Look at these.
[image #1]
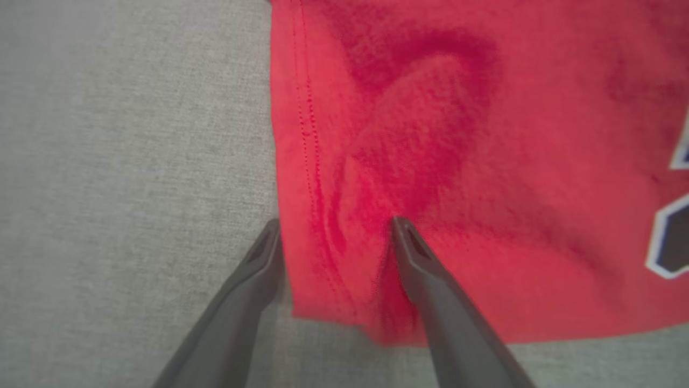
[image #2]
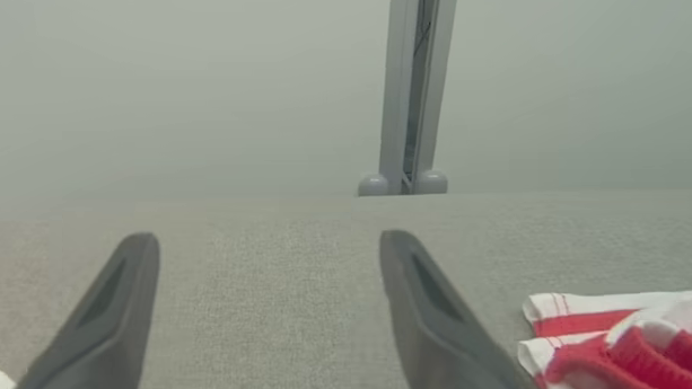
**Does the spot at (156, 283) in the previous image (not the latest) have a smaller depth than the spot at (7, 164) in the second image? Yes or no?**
Yes

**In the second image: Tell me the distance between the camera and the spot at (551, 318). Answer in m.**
0.287

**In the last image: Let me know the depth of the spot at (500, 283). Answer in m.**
0.328

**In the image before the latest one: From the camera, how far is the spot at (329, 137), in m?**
0.114

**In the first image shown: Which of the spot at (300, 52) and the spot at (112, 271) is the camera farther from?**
spot at (300, 52)

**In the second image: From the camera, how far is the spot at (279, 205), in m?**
0.417

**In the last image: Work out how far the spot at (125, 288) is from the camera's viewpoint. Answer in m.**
0.084

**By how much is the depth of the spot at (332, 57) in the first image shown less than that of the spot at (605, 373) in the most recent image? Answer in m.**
0.091

